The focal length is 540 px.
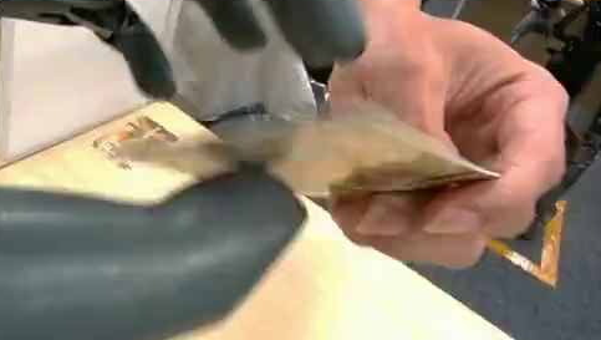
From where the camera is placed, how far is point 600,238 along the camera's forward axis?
2.391 metres

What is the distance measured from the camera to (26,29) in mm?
369

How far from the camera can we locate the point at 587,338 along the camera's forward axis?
6.153 feet

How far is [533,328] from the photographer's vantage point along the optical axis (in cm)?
182.1

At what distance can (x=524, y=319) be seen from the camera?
6.039 ft

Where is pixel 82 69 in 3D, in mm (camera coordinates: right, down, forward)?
(-195, -90, 460)

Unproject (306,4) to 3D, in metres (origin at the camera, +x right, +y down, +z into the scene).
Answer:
(0.001, -0.039, 0.126)

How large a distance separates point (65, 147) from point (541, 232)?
2148mm

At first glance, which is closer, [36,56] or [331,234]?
[36,56]

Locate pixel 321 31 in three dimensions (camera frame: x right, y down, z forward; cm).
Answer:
(0.5, -3.3, 12.8)

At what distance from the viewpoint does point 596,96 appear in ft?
6.598

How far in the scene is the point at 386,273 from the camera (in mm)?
540

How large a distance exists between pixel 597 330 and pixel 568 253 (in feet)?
1.208

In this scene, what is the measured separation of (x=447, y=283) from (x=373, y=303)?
4.700ft

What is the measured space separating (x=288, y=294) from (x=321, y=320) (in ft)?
0.113

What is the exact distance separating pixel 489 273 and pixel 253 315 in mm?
1692

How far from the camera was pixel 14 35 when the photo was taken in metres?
0.362

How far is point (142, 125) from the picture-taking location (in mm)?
573

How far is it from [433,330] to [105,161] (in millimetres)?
339
